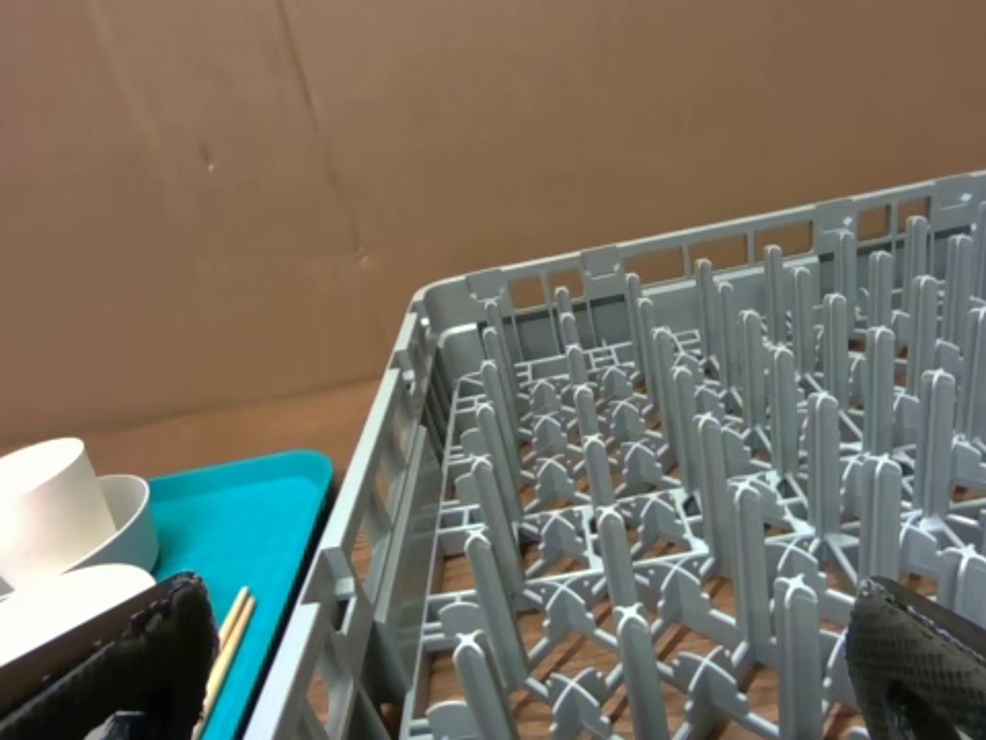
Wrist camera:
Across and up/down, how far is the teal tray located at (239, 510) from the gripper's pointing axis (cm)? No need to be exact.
21 left, 22 down
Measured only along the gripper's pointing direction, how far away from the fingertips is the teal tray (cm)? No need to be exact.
32
